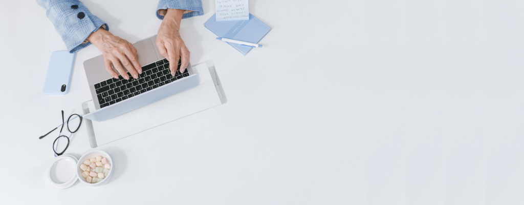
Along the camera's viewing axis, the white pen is 90.3 cm out.
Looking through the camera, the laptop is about 84.7 cm away.
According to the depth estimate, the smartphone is 89.6 cm from the camera.
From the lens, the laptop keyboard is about 85.0 cm away.
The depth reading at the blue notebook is 93.2 cm.
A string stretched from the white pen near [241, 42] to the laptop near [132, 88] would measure 34.6 cm.
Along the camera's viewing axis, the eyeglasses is 83.8 cm out.
